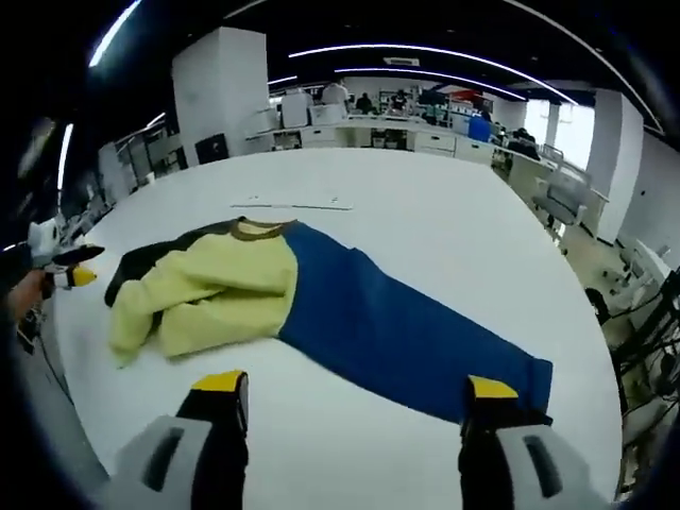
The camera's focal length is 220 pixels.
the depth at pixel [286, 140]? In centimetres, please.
267.9 cm.
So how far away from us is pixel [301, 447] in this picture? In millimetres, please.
127 mm.
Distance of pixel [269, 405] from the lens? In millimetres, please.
153 mm.
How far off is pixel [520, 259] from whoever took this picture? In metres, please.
0.276 m.
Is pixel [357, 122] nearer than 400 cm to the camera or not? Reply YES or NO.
YES.
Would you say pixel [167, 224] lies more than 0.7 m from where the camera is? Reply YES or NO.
NO.
